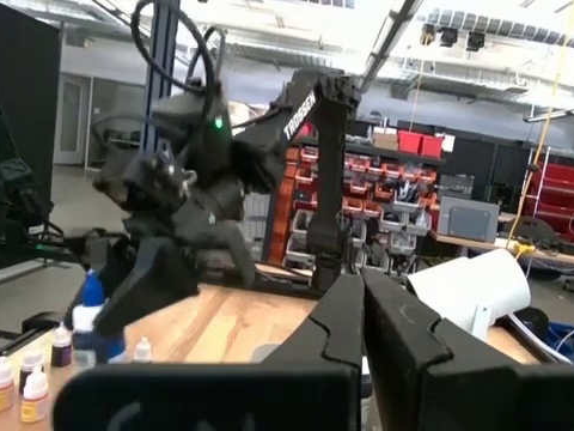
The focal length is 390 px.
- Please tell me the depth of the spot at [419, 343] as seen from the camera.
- about 6 cm
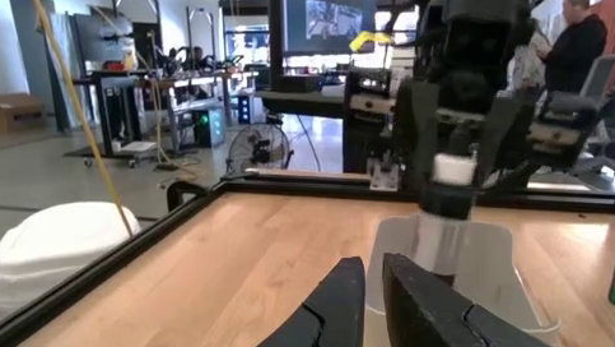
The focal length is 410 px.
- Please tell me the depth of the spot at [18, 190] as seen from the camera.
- about 358 cm
